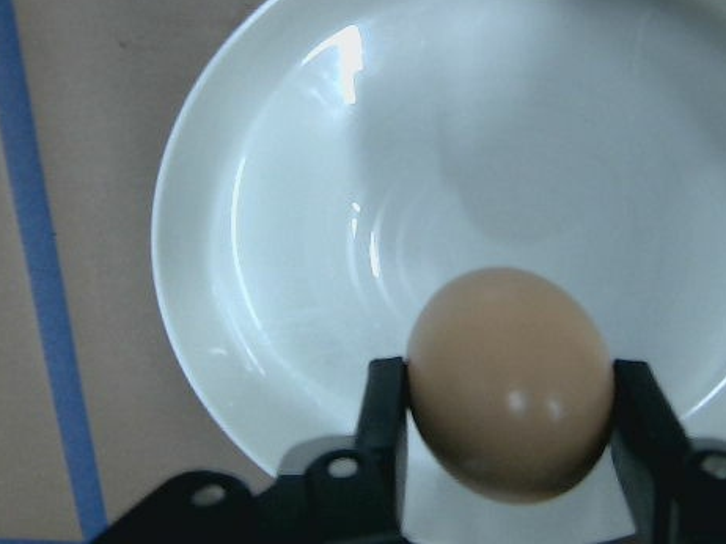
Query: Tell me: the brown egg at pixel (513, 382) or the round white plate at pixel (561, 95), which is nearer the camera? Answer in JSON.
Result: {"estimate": "brown egg"}
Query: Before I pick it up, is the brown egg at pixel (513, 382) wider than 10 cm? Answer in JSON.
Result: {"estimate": false}
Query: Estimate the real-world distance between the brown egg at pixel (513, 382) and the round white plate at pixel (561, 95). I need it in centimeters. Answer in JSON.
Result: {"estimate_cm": 7.9}
